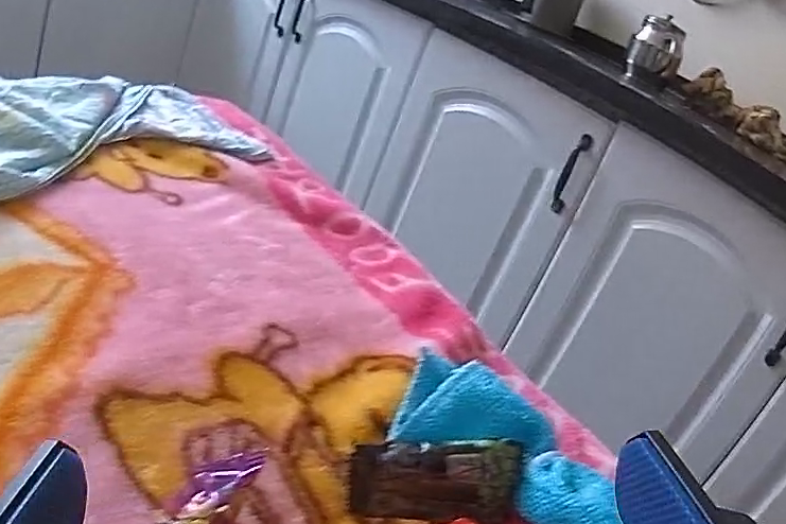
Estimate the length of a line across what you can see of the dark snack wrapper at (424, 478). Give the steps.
Real size ≈ 7.8 cm
Edges: (348, 474), (520, 485)
Size in pixels = √((520 - 348)² + (485 - 474)²) = 172 px
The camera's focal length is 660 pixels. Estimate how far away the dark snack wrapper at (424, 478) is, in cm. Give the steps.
Depth = focal length × real size / size in pixels = 660 × 7.8 / 172 = 29.9 cm
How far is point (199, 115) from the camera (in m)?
0.675
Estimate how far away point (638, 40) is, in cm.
110.7
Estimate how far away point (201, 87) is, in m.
1.699
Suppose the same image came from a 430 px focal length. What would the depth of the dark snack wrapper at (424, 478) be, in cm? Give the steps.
Depth = focal length × real size / size in pixels = 430 × 7.8 / 172 = 19.5 cm
